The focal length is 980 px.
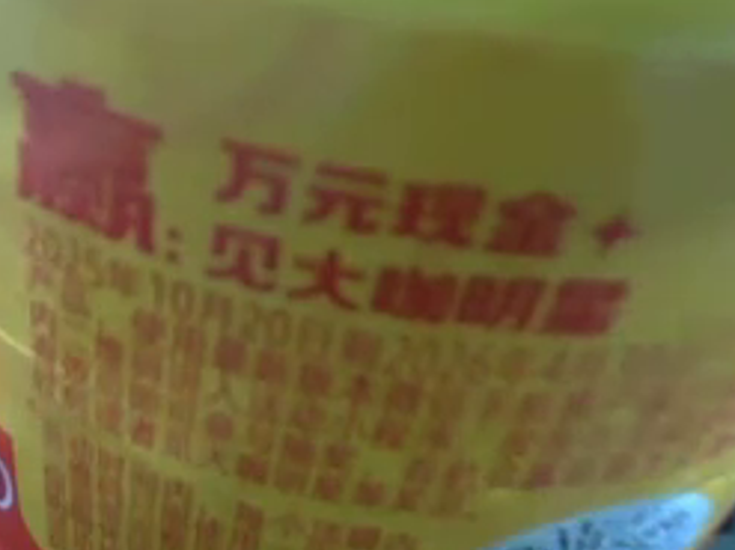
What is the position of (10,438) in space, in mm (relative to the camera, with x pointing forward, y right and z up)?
(58, -22, -10)

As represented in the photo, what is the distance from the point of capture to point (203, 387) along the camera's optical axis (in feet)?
0.165

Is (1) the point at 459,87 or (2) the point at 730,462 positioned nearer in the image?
(1) the point at 459,87

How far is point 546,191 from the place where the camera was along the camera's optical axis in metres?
0.043

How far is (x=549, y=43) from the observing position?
38 mm

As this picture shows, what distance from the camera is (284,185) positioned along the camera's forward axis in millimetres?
42

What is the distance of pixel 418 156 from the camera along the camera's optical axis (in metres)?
0.041

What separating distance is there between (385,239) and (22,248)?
0.062ft

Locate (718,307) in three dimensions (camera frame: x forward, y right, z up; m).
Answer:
(0.049, 0.016, -0.002)

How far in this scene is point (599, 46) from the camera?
0.039 meters

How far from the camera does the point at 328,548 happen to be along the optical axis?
0.057 m

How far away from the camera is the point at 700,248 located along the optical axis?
0.046 meters

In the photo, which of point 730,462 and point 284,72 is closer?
point 284,72

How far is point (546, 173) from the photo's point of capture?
1.66 inches

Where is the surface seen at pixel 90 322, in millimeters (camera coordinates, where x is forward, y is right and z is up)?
(49, -15, -3)

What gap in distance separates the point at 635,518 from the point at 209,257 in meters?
0.031

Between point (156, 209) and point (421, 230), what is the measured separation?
1.2cm
